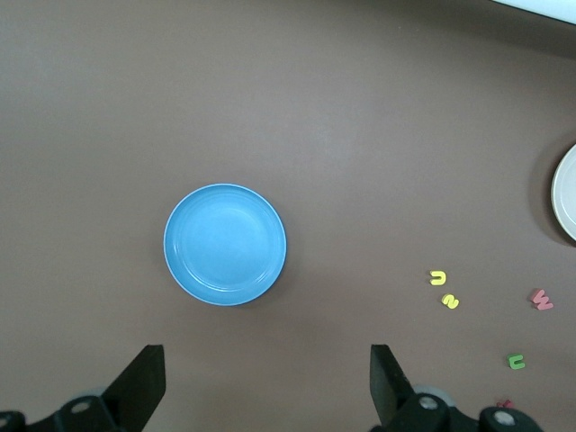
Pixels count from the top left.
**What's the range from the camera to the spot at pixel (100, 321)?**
~59.9 cm.

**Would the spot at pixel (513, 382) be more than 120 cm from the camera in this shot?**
No.

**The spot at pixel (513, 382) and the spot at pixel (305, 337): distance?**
~36.6 cm.

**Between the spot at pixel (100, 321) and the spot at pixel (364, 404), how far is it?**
~47.9 cm.

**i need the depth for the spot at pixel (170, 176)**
~57.7 cm.

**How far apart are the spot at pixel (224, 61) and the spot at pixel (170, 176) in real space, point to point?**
~20.6 cm.

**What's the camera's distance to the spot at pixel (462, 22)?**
~54.7 cm.

